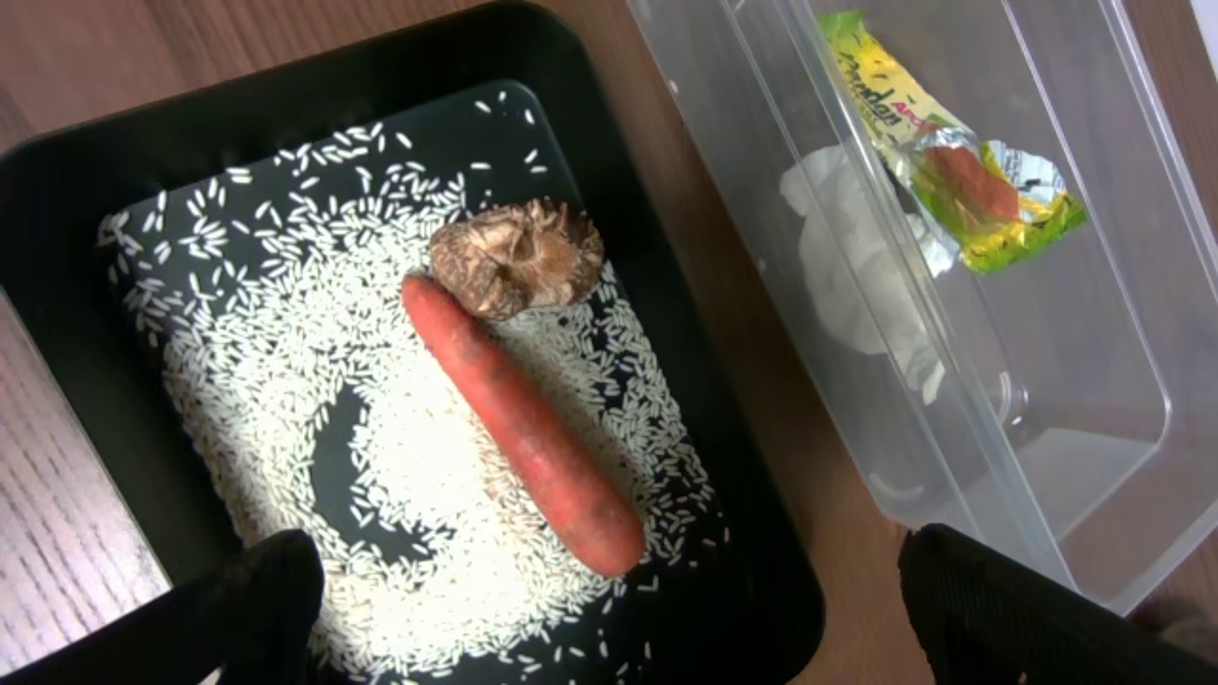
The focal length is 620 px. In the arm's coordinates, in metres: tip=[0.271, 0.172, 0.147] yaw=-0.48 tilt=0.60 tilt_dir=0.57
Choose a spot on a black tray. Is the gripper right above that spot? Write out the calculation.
Black tray: at (743, 630)
Spot straight below the gripper: (482, 449)
Error right in the image ≈ 0.112 m
Error up in the image ≈ -0.079 m
Image right, in the arm's axes = (cos(yaw), sin(yaw)) = (cos(-0.48), sin(-0.48)) = (0.887, -0.462)
Image up, in the arm's axes = (-sin(yaw), cos(yaw)) = (0.462, 0.887)
Move = error right × image right + error up × image up = 0.112 × (0.887, -0.462) + (-0.079) × (0.462, 0.887) = (0.063, -0.122) m
Goal = tip + move = (0.271, 0.172) + (0.063, -0.122) = (0.334, 0.050) m
Distance to move = √(0.063² + (-0.122)²) = 0.137 m
Lined up (within 0.02 m)? 0.137 ≥ 0.02, so no
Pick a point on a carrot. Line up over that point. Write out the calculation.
Carrot: at (590, 514)
Spot straight below the gripper: (482, 449)
Error right in the image ≈ 0.036 m
Error up in the image ≈ -0.021 m
Image right, in the arm's axes = (cos(yaw), sin(yaw)) = (cos(-0.48), sin(-0.48)) = (0.887, -0.462)
Image up, in the arm's axes = (-sin(yaw), cos(yaw)) = (0.462, 0.887)
Move = error right × image right + error up × image up = 0.036 × (0.887, -0.462) + (-0.021) × (0.462, 0.887) = (0.022, -0.035) m
Goal = tip + move = (0.271, 0.172) + (0.022, -0.035) = (0.293, 0.137) m
Distance to move = √(0.022² + (-0.035)²) = 0.041 m
Already lined up (within 0.02 m)? 0.041 ≥ 0.02, so no
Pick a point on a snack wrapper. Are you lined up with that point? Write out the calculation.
Snack wrapper: at (986, 187)
Spot straight below the gripper: (482, 449)
Error right in the image ≈ 0.175 m
Error up in the image ≈ 0.103 m
Image right, in the arm's axes = (cos(yaw), sin(yaw)) = (cos(-0.48), sin(-0.48)) = (0.887, -0.462)
Image up, in the arm's axes = (-sin(yaw), cos(yaw)) = (0.462, 0.887)
Move = error right × image right + error up × image up = 0.175 × (0.887, -0.462) + 0.103 × (0.462, 0.887) = (0.203, 0.011) m
Goal = tip + move = (0.271, 0.172) + (0.203, 0.011) = (0.474, 0.183) m
Distance to move = √(0.203² + 0.011²) = 0.203 m
Lined up (within 0.02 m)? 0.203 ≥ 0.02, so no
